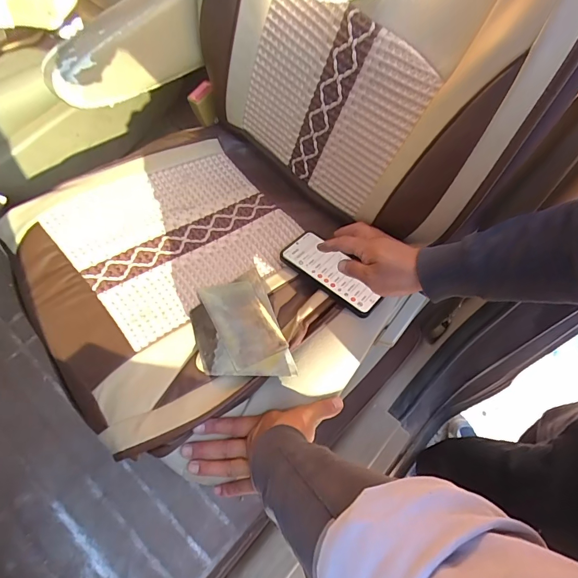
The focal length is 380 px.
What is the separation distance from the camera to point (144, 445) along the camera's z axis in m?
0.450

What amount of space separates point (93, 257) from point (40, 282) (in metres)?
0.076

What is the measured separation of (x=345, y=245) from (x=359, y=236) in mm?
24

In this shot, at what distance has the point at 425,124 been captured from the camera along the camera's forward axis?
442mm

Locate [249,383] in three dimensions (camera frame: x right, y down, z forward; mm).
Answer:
(-49, 116, 473)

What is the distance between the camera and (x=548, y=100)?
0.349 m

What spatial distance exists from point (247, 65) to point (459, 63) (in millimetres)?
307

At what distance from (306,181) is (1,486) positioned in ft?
2.738

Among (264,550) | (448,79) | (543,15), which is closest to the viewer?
(543,15)

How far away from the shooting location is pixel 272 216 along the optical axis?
0.633 meters

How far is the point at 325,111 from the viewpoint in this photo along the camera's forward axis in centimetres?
54.3

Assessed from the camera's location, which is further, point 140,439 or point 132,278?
point 132,278

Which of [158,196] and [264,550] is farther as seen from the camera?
[264,550]

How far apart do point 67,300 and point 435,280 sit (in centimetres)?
48.4

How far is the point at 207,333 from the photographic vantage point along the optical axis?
0.509 m

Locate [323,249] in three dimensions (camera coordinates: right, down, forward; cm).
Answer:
(5.0, -5.7, 55.8)

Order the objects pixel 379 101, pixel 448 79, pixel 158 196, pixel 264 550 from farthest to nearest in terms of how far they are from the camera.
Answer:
pixel 264 550
pixel 158 196
pixel 379 101
pixel 448 79

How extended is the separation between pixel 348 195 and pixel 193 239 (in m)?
0.250

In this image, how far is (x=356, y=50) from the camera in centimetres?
46.9

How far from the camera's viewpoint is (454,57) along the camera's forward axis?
409 millimetres

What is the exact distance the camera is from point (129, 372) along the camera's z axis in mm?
487

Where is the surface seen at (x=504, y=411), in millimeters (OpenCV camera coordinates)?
(657, 374, 1171)
